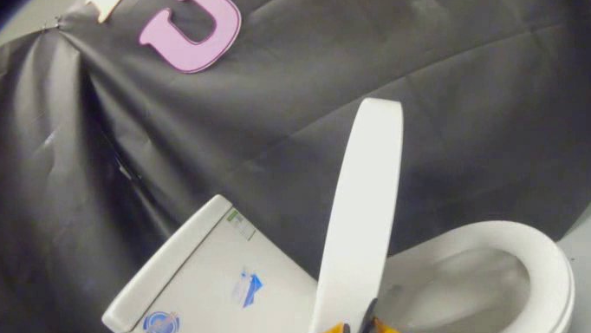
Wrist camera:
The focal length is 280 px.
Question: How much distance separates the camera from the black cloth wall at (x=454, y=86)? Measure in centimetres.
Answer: Around 56.9 centimetres

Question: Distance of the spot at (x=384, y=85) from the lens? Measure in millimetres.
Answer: Around 627 millimetres

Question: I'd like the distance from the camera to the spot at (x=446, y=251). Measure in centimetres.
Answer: Around 41.1 centimetres

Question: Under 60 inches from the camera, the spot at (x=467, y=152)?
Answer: Yes

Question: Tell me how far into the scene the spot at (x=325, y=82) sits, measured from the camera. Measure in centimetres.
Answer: Around 66.8 centimetres

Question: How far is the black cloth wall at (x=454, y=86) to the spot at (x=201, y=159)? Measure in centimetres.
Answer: Around 71.5 centimetres

